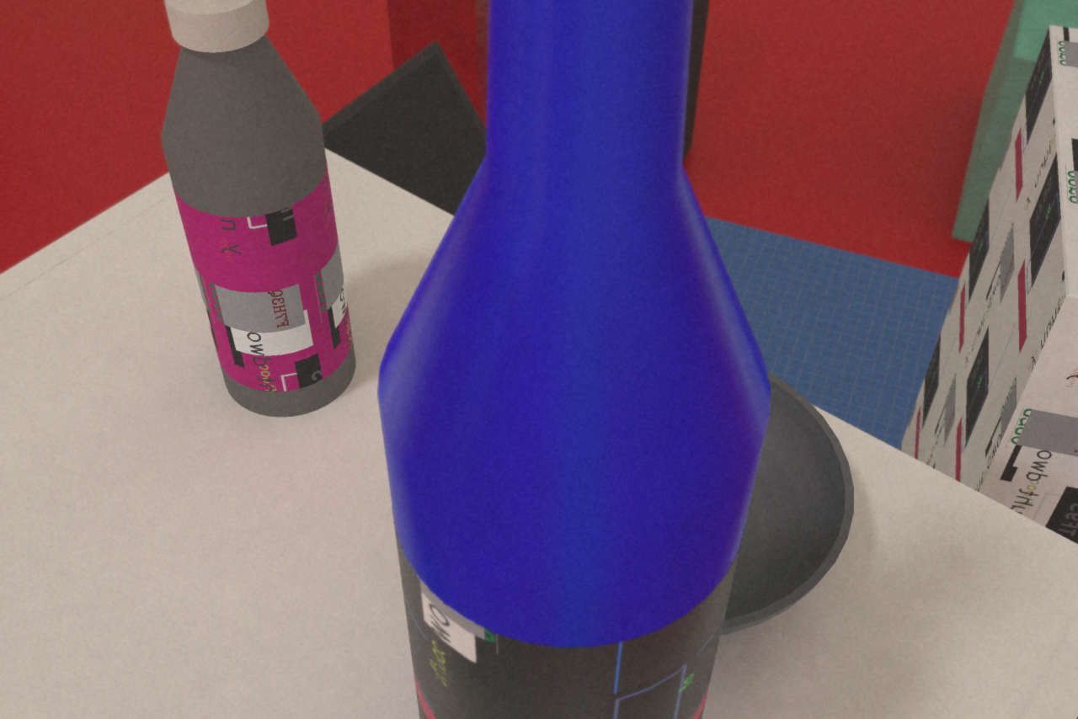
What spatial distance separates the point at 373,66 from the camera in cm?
256.2

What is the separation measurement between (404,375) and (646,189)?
0.197ft

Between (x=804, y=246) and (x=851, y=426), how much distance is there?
0.718 m

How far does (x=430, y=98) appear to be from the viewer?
1.091 meters

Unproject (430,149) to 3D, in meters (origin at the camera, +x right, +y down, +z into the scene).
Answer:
(-0.099, -0.192, 1.088)

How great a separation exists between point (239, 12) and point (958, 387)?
40.6 cm

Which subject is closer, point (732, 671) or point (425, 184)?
point (732, 671)

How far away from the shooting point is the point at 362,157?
3.393 feet

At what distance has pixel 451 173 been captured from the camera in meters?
1.103

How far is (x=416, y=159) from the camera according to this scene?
1.075 meters

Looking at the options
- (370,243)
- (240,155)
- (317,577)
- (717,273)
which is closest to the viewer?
(717,273)

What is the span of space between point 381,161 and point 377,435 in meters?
0.623

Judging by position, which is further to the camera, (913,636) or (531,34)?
(913,636)

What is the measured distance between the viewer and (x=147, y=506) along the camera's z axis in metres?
0.439

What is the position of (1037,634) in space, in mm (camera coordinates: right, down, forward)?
(169, 93, 405)

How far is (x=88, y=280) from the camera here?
0.524 m

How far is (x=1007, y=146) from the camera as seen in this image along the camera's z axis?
600 mm
